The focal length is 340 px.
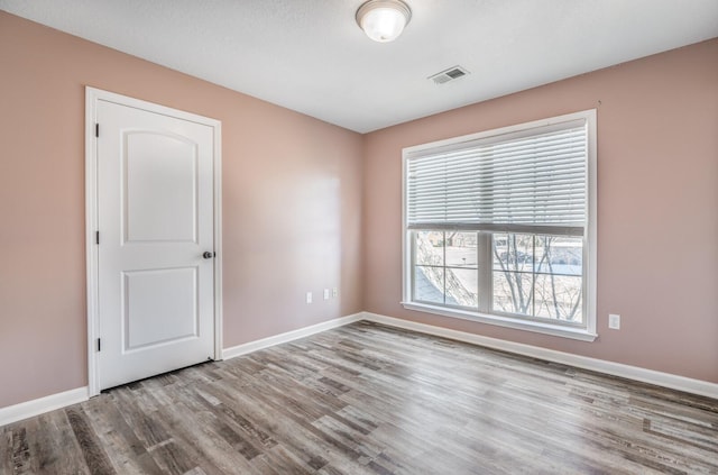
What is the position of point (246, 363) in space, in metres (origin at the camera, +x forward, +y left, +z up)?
(3.05, 1.02, -1.14)

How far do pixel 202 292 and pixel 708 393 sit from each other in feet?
13.1

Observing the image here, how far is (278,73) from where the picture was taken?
2875mm

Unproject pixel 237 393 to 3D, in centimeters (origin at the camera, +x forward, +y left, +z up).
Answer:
(248, 90, -115)

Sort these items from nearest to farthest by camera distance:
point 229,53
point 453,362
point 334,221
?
point 229,53
point 453,362
point 334,221

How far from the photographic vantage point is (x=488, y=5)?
203 cm

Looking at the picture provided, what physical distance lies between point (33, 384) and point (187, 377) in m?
0.93

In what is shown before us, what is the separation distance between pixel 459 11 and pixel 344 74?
1.11 m

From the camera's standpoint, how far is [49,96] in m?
2.25

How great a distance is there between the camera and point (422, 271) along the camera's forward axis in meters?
4.15

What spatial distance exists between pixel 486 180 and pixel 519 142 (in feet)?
1.55

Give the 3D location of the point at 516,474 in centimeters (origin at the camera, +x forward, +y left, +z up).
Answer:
(164, -77, -115)

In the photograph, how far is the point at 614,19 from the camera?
2.15 m

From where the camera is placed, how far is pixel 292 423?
6.85 ft

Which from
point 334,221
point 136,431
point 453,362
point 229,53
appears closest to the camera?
point 136,431

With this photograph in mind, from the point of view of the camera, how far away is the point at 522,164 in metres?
3.26

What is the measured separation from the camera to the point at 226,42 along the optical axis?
2.41m

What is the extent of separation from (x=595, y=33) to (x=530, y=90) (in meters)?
0.89

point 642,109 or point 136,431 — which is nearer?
point 136,431

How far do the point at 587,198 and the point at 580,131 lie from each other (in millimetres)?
587

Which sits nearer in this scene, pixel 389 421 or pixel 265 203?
pixel 389 421

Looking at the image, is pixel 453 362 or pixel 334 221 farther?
pixel 334 221

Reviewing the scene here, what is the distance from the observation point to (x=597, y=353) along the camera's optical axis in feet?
9.34
